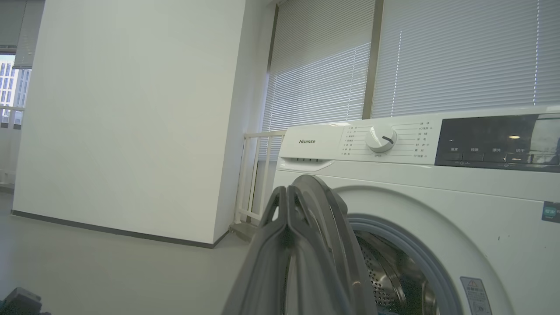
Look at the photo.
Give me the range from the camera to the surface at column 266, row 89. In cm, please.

196.6 cm

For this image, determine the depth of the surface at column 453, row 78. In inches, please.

39.4 in

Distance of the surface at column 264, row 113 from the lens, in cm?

194.3 cm

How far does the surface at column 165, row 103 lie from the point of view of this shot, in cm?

142.8 cm

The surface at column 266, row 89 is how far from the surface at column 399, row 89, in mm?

1147 mm

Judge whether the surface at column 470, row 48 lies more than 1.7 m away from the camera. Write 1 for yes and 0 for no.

0

